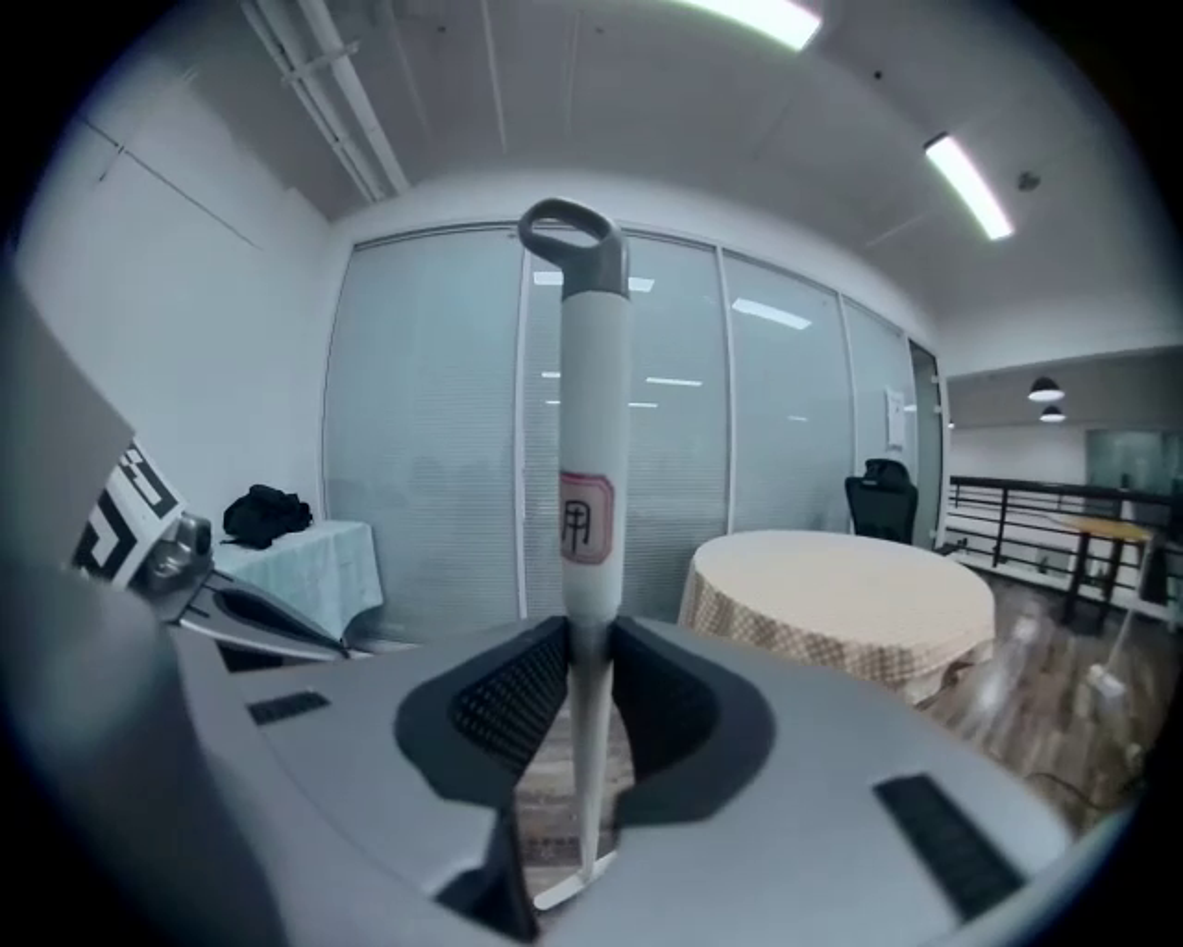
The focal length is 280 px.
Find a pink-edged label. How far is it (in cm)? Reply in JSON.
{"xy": [585, 494], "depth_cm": 8.8}
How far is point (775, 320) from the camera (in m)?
1.389
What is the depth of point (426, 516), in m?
1.223
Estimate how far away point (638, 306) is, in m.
1.275
